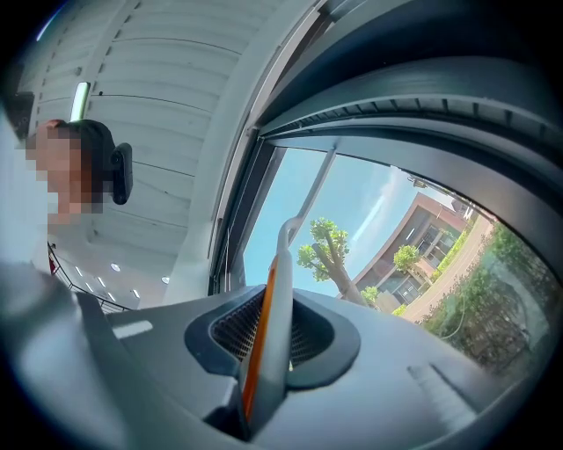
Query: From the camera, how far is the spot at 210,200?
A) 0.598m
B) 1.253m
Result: B) 1.253m
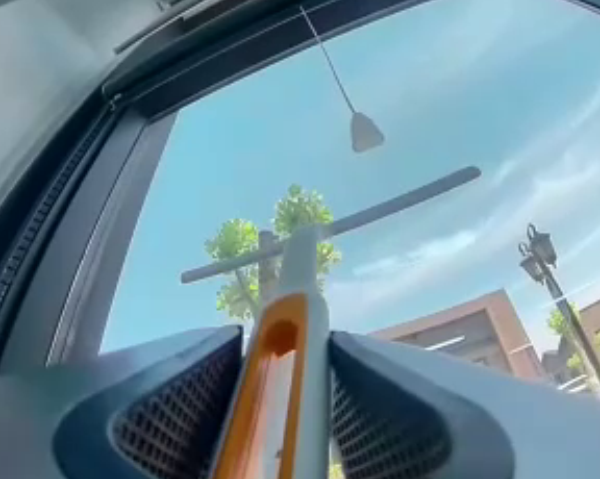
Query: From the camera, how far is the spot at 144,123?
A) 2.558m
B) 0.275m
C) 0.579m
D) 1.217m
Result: C) 0.579m
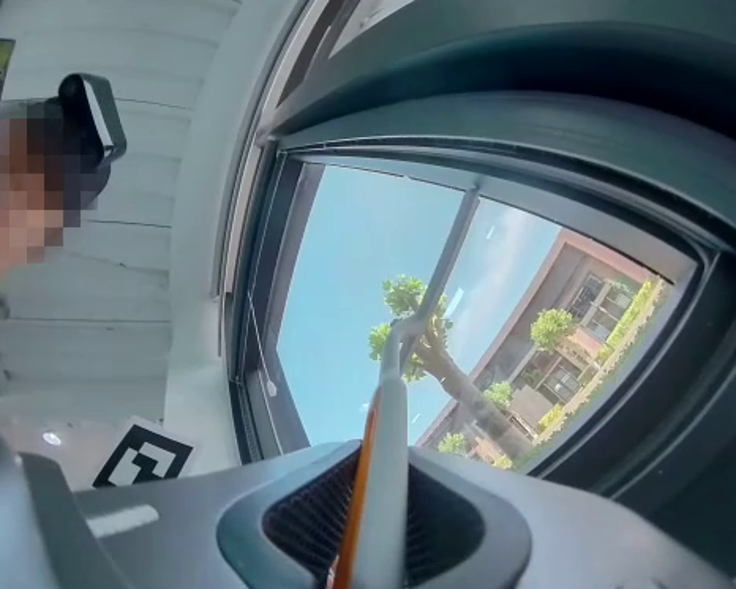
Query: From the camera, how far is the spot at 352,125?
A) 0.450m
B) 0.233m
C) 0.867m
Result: B) 0.233m
